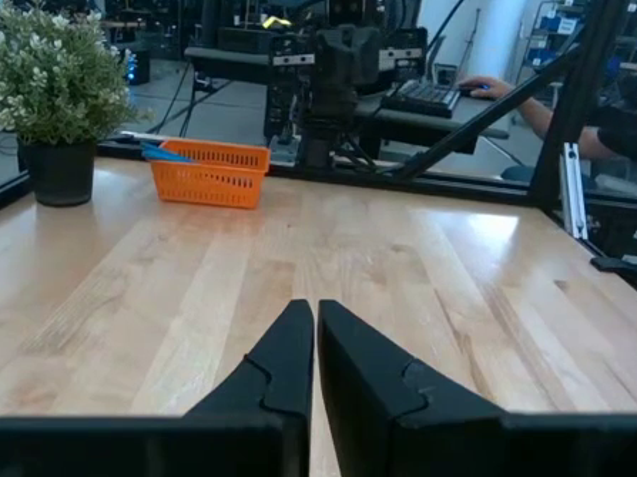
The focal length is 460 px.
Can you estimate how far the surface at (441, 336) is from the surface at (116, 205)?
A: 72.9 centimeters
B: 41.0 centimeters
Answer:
B
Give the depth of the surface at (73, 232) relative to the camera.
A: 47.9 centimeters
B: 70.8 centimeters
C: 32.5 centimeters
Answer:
A
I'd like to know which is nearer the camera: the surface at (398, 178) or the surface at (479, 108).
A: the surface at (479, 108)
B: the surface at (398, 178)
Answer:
B
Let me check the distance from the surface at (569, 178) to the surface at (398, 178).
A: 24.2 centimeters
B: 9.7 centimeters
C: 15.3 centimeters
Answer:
A
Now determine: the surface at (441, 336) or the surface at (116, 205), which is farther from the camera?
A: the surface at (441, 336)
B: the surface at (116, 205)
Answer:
B
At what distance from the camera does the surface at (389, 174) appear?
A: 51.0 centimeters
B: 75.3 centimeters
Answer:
B
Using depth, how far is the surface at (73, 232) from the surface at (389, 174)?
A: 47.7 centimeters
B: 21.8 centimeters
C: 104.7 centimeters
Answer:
A
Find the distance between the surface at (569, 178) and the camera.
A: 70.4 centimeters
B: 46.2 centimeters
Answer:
A
